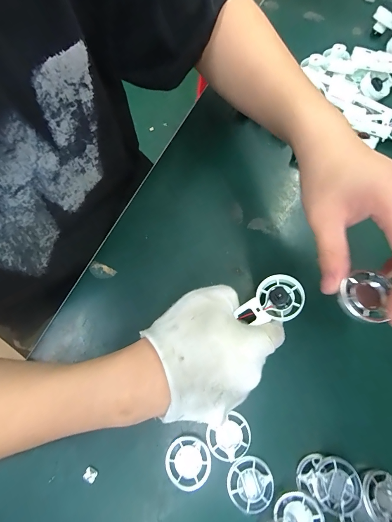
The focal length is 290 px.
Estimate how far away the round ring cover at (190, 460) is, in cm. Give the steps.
Opposite edges: (188, 435), (188, 492)
Real size ≈ 5.0 cm
Size in the image = 492 − 435 = 57 px
Distance from the camera = focal length × real size / size in the image = 290 × 5.0 / 57 = 25.4 cm
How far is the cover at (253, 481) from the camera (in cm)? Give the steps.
Opposite edges: (250, 455), (250, 515)
Real size ≈ 5.1 cm
Size in the image = 515 − 455 = 60 px
Distance from the camera = focal length × real size / size in the image = 290 × 5.1 / 60 = 24.6 cm
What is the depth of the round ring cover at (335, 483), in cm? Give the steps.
Opposite edges: (337, 456), (337, 517)
Real size ≈ 5.1 cm
Size in the image = 517 − 456 = 61 px
Distance from the camera = focal length × real size / size in the image = 290 × 5.1 / 61 = 24.2 cm
